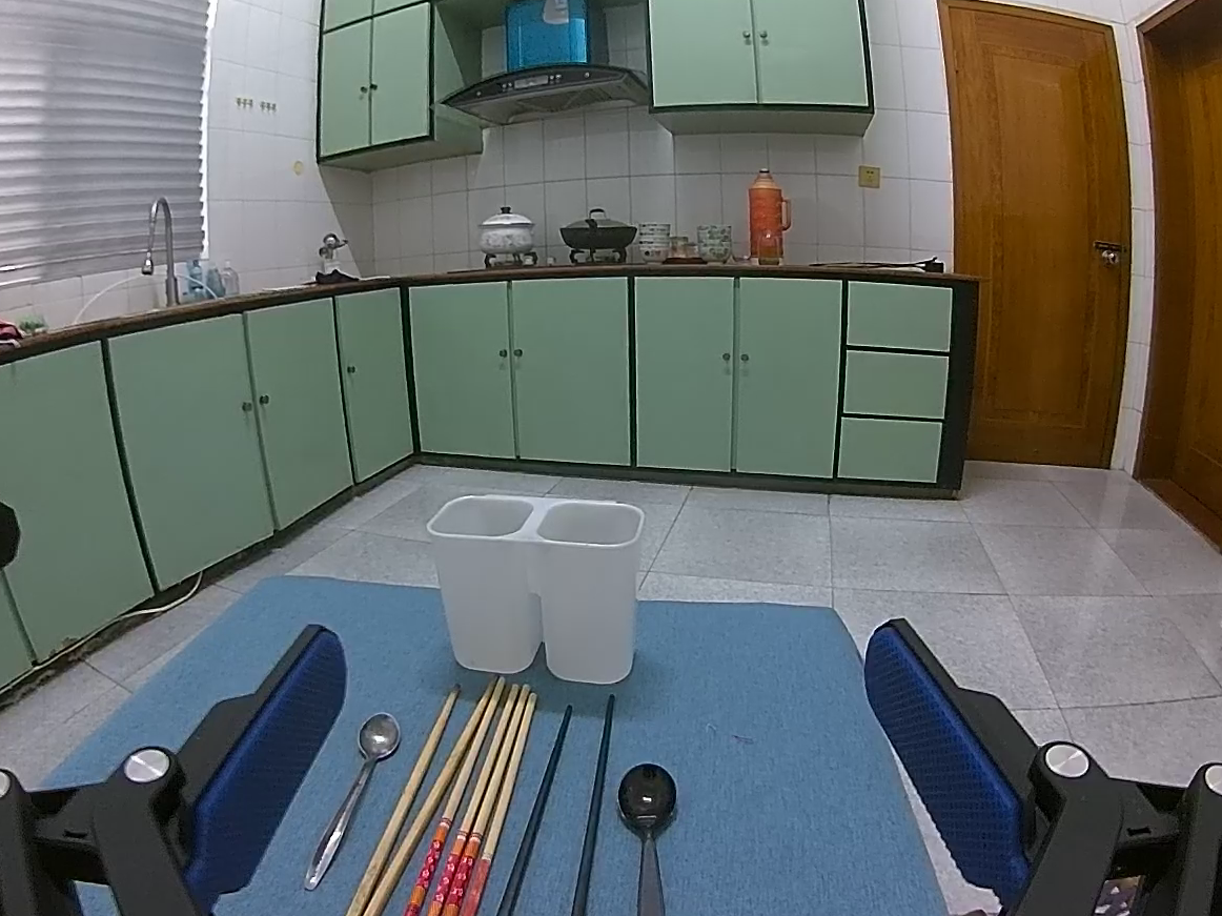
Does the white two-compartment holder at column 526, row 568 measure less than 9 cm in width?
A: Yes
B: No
B
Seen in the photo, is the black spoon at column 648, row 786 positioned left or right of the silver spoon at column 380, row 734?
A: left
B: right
B
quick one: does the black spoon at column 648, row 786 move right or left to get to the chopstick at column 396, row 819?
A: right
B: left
B
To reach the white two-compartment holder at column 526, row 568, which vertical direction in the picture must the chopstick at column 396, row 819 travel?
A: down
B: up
B
